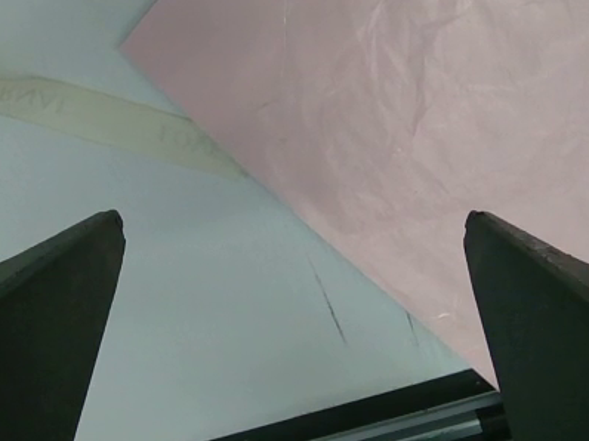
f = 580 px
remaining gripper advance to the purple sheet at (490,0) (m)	0.146
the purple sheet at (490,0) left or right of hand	right
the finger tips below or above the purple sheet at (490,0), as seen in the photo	below
